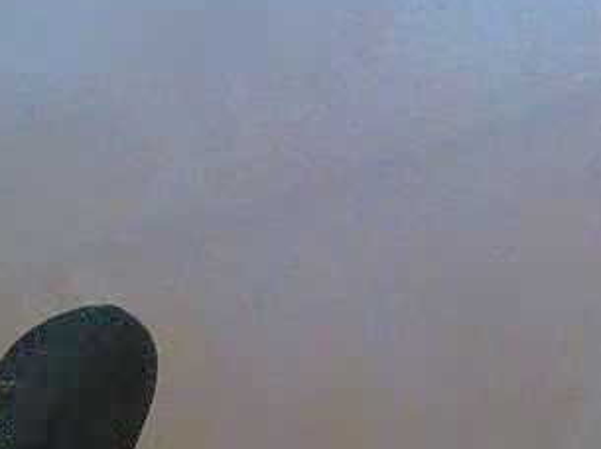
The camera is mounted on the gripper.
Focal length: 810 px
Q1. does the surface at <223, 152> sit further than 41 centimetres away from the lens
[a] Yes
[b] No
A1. b

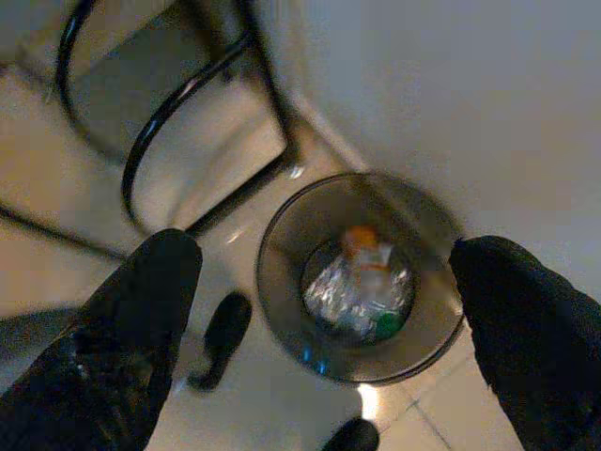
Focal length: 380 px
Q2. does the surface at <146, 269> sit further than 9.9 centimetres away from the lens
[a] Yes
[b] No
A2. b

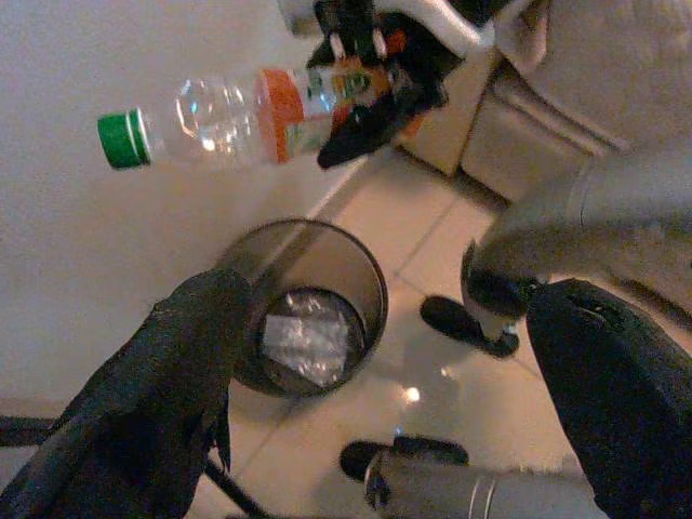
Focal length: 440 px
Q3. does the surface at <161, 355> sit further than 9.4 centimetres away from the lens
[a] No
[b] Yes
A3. a

